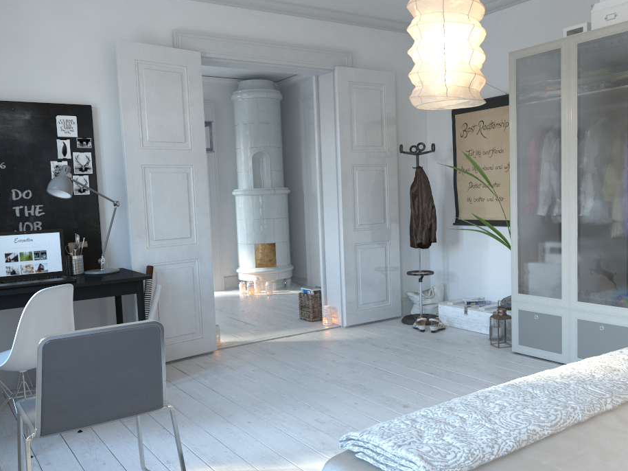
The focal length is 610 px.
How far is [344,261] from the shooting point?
18.1 ft

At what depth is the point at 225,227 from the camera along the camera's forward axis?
826 cm

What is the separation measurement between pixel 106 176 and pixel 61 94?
624 millimetres

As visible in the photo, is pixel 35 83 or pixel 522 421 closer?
pixel 522 421

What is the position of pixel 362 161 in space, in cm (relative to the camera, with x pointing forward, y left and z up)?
(558, -45, 67)

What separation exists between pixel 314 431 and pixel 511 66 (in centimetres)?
287

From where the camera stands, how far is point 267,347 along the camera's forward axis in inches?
195

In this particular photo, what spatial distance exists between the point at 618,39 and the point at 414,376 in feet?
15.3

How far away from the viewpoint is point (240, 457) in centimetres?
285

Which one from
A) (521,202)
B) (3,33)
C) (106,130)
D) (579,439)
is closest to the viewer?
(579,439)

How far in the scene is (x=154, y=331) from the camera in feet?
7.20

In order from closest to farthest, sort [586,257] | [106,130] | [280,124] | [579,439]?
[579,439] → [106,130] → [586,257] → [280,124]

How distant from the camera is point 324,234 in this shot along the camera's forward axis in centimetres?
581

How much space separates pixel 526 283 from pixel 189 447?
4793 millimetres

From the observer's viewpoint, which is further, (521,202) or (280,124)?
(280,124)

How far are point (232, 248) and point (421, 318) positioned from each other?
146 inches

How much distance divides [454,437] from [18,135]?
3.63m

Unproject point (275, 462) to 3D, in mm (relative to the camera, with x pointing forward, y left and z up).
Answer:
(2788, 177, -1048)

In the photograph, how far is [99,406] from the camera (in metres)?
2.16

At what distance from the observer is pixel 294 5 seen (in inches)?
202

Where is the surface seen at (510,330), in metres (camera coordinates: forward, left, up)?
(4.64, -1.51, -0.73)

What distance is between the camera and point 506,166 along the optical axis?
17.3 ft
